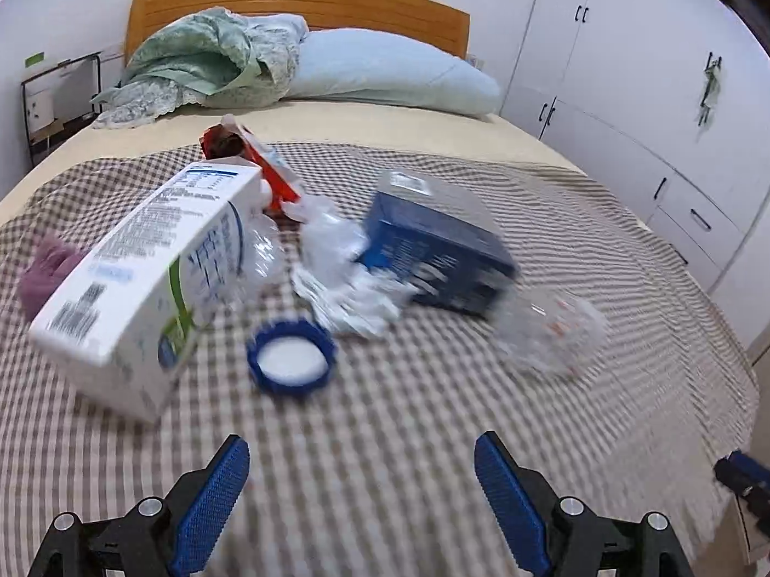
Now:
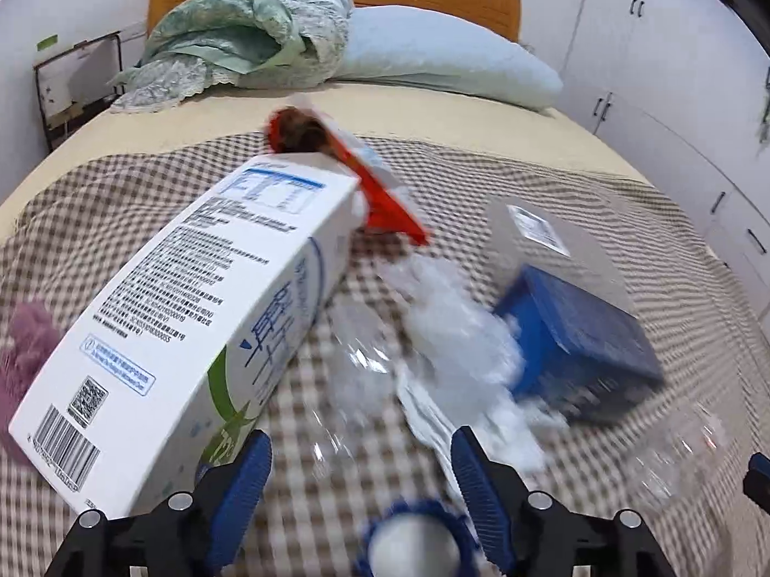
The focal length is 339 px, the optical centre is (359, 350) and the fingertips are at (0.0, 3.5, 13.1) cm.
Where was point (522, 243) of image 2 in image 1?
[385, 186]
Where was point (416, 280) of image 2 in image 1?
[303, 210]
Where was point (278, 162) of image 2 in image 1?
[208, 164]
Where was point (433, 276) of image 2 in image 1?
[312, 205]
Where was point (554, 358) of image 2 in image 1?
[387, 234]
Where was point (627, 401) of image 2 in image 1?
[484, 287]
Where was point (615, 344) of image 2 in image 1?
[450, 233]
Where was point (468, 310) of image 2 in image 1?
[333, 218]
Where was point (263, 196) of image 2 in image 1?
[198, 184]
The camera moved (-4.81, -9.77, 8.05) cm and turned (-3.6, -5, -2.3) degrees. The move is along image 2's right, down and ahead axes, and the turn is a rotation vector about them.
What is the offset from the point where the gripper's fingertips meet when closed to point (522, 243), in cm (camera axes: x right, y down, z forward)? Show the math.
Same point in image 1: (385, 186)
Lens distortion: too large to triangulate
Depth by eye ≈ 19.9 cm
Right of the camera ≈ 10.9 cm
Down from the camera ≈ -7.1 cm
Offset = (right, down, depth) - fingertips = (10.9, -7.1, 19.9) - (0.0, 3.5, 13.1) = (10.9, -10.6, 6.8) cm
Between the fingers? no
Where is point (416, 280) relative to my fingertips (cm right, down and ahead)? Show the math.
Same point in image 1: (303, 210)
Lens distortion: too large to triangulate
Depth by eye ≈ 17.6 cm
Right of the camera = (x - centre x) * depth / focal length = (416 - 359) * 17.6 / 339 = 3.0 cm
Down from the camera = (y - centre y) * depth / focal length = (280 - 350) * 17.6 / 339 = -3.6 cm
Offset = (right, down, depth) - fingertips = (3.0, -3.6, 17.6) - (0.0, 3.5, 13.1) = (3.0, -7.1, 4.5) cm
Between the fingers? no
